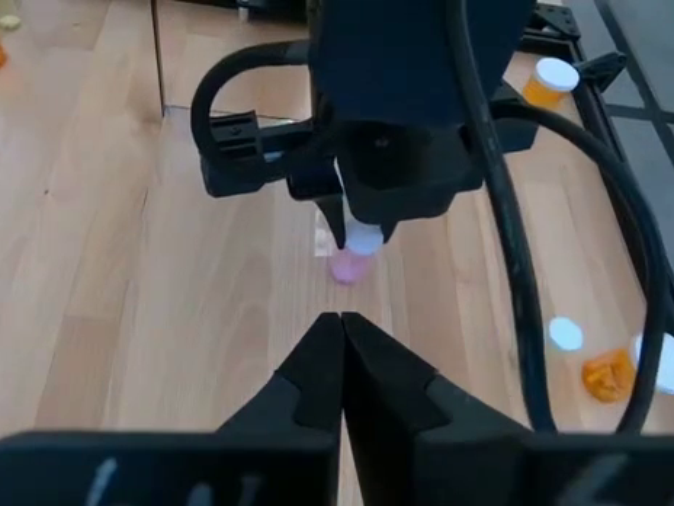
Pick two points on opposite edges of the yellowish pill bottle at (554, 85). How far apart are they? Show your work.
Actual size ≈ 3.9 cm
Endpoints: (533, 75), (567, 92)
Size in pixels = √((567 − 533)² + (92 − 75)²) = 38 px
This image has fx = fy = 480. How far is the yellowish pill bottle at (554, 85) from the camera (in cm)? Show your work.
Depth = focal length × actual size ÷ size in pixels = 480 × 3.9 ÷ 38 = 49.3 cm
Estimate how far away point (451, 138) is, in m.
0.202
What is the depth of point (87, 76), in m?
0.495
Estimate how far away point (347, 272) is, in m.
0.369
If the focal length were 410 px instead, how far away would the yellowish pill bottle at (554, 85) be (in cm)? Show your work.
Depth = focal length × actual size ÷ size in pixels = 410 × 3.9 ÷ 38 = 42.1 cm
